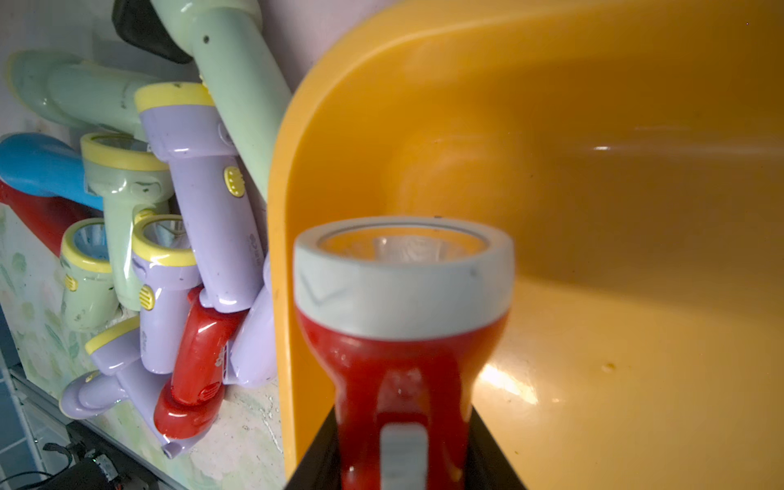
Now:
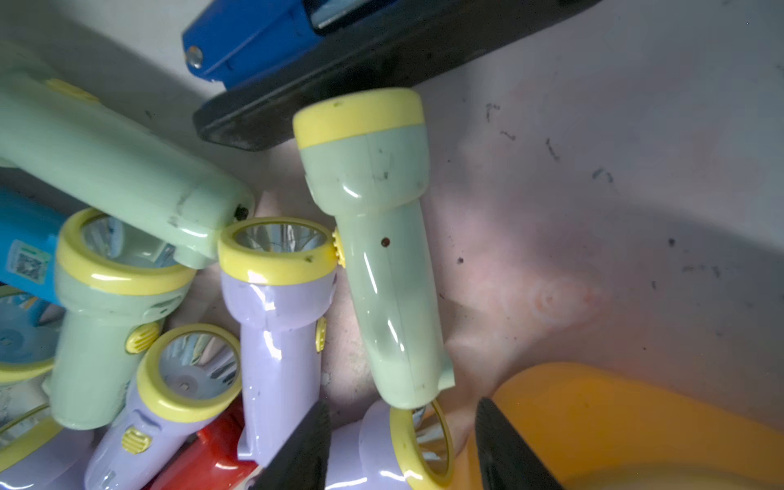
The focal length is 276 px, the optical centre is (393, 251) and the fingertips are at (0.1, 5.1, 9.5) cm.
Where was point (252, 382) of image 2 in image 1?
[185, 215]
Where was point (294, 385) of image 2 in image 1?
[210, 214]
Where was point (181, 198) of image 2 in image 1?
[124, 87]
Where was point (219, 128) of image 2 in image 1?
[125, 25]
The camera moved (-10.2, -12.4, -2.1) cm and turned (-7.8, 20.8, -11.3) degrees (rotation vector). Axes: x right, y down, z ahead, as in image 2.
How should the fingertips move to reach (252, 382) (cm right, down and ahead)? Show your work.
Same point in image 1: (185, 215)
Lens distortion: small
Without the rotation = (185, 215) rotated by (7.8, -20.8, 11.3) degrees = (-40, 70)
Parallax in y = 70 - 382 = -312 px
Pixels from centre = 70 - 251 = -181 px
Depth = (focal length · move down - pixels from centre · move ahead) / parallax = (276 · (-12.4) - (-181) · (-2.1)) / (-312) = (-3422.4 - 380.1) / (-312) = -3802.5 / (-312) = 12.2 cm
Right of the camera ≈ -6.3 cm
Down from the camera ≈ 5.4 cm
Offset = (right, down, depth) - fingertips = (-6.3, 5.4, 12.2) - (0.1, 5.1, 9.5) = (-6.4, 0.3, 2.7) cm
Would the fingertips close on that exact spot? no
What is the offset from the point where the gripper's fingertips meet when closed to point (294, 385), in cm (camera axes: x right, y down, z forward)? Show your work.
Same point in image 1: (210, 214)
Lens distortion: small
Without the rotation = (210, 214) rotated by (7.8, -20.8, 11.3) degrees = (16, 83)
Parallax in y = 83 - 385 = -302 px
Pixels from centre = 83 - 251 = -168 px
Depth = (focal length · move down - pixels from centre · move ahead) / parallax = (276 · (-12.4) - (-168) · (-2.1)) / (-302) = (-3422.4 - 352.8) / (-302) = -3775.2 / (-302) = 12.5 cm
Right of the camera ≈ -4.5 cm
Down from the camera ≈ 5.7 cm
Offset = (right, down, depth) - fingertips = (-4.5, 5.7, 12.5) - (0.1, 5.1, 9.5) = (-4.6, 0.6, 3.0) cm
Would the fingertips close on that exact spot? no
